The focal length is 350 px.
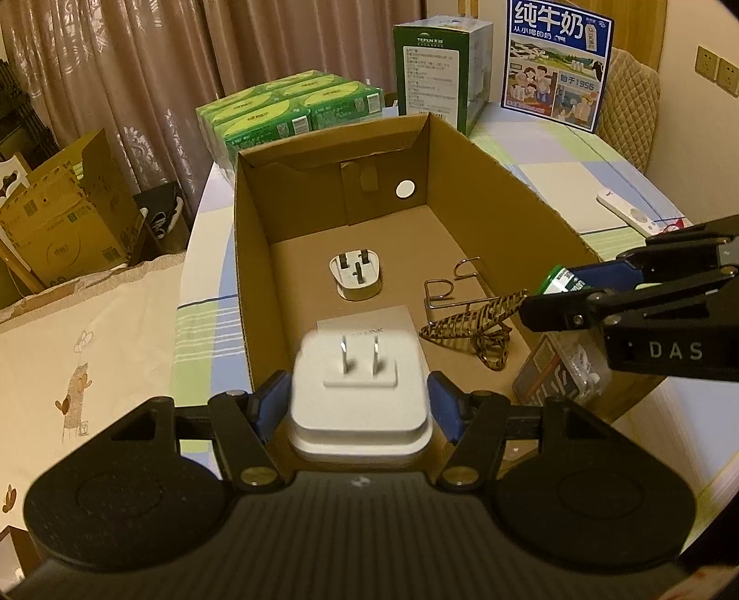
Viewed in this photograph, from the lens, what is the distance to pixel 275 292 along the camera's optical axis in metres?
0.337

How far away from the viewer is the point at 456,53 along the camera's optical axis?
16.51 inches

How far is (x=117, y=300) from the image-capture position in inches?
29.12

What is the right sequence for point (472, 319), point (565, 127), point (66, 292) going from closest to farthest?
1. point (472, 319)
2. point (565, 127)
3. point (66, 292)

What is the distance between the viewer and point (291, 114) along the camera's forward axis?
0.439m

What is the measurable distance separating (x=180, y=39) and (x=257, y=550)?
5.213ft

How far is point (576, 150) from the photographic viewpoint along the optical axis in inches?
20.53

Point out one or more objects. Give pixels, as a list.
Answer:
- clear packet (559,374)

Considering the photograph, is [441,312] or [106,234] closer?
[441,312]

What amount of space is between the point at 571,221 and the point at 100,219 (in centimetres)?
111.3

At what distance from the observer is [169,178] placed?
1.442 meters

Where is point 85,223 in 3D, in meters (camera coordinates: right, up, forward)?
(-0.809, 0.204, 0.756)

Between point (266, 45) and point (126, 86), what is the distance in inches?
25.28

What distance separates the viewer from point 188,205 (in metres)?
1.513

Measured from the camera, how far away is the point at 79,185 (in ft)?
2.226

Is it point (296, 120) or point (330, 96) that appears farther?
point (330, 96)

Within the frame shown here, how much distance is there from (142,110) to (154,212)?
489 mm

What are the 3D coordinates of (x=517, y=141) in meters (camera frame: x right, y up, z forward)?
(0.287, 0.277, 0.540)
